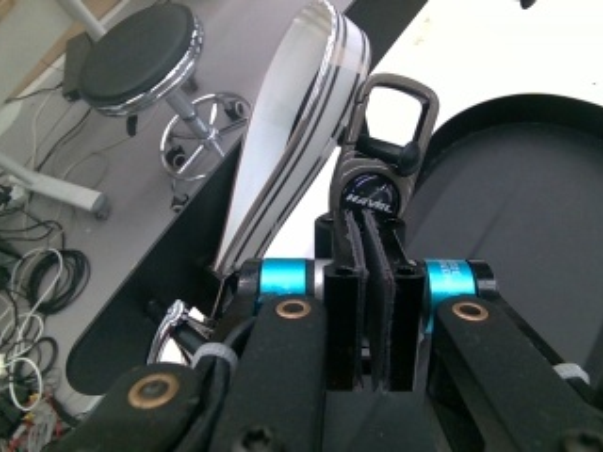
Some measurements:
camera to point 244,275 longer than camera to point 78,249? no
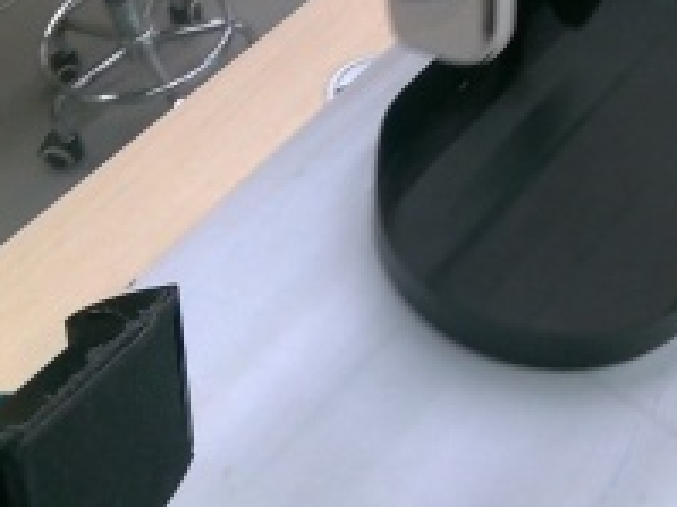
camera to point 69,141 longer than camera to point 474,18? yes
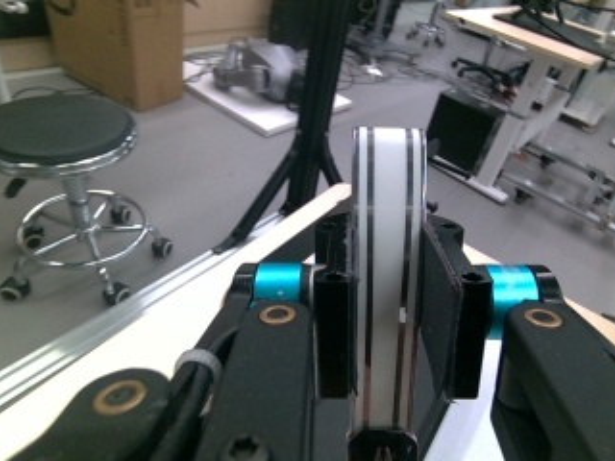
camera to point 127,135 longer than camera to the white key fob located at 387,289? yes
